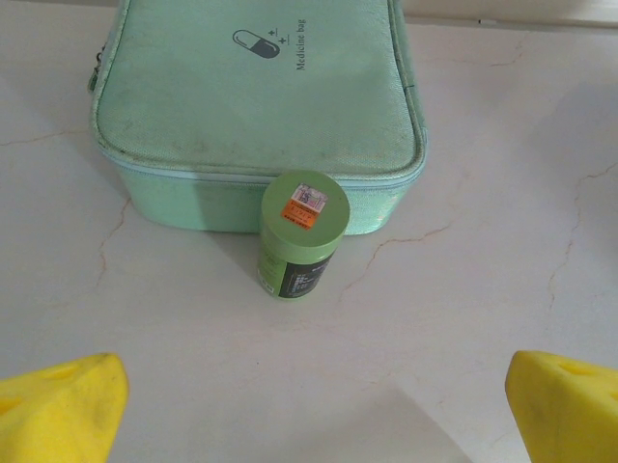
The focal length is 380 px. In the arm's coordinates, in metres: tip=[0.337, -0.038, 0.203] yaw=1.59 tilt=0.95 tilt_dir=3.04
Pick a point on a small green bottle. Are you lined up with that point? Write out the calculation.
Small green bottle: pixel (302, 234)
Where the gripper would land, going straight down: (271, 410)
Offset right in the image: about 0.007 m
Offset up in the image: about 0.079 m
Image right, in the arm's axes = (cos(yaw), sin(yaw)) = (cos(1.59), sin(1.59)) = (-0.019, 1.000)
Image up, in the arm's axes = (-sin(yaw), cos(yaw)) = (-1.000, -0.019)
Move = offset right * image right + offset up * image up = 0.007 * (-0.019, 1.000) + 0.079 * (-1.000, -0.019) = (-0.079, 0.005) m
Target = tip + move = (0.337, -0.038) + (-0.079, 0.005) = (0.258, -0.033) m
Length of the move = sqrt((-0.079)^2 + 0.005^2) = 0.079 m
Lined up (within 0.02 m)? 0.079 >= 0.02, so no
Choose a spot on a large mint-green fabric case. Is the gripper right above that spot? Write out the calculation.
Large mint-green fabric case: pixel (261, 106)
Where the gripper would land, going straight down: (271, 410)
Offset right in the image: about -0.020 m
Offset up in the image: about 0.176 m
Image right, in the arm's axes = (cos(yaw), sin(yaw)) = (cos(1.59), sin(1.59)) = (-0.019, 1.000)
Image up, in the arm's axes = (-sin(yaw), cos(yaw)) = (-1.000, -0.019)
Move = offset right * image right + offset up * image up = -0.020 * (-0.019, 1.000) + 0.176 * (-1.000, -0.019) = (-0.176, -0.023) m
Target = tip + move = (0.337, -0.038) + (-0.176, -0.023) = (0.161, -0.061) m
Length of the move = sqrt((-0.176)^2 + (-0.023)^2) = 0.177 m
Lined up (within 0.02 m)? 0.177 >= 0.02, so no
